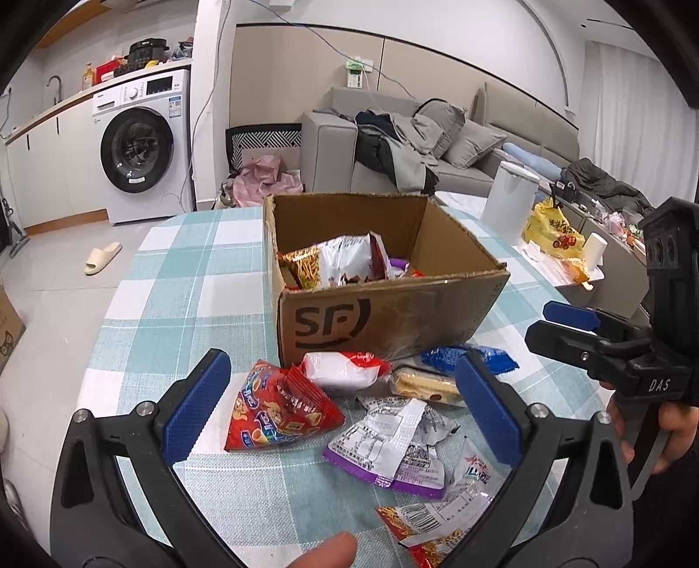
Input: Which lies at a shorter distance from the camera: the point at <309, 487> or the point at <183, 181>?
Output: point at <309, 487>
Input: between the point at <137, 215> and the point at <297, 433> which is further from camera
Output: point at <137, 215>
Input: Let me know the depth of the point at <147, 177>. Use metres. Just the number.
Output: 1.31
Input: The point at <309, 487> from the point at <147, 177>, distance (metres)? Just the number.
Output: 1.85
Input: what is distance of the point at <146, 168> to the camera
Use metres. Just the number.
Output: 1.31
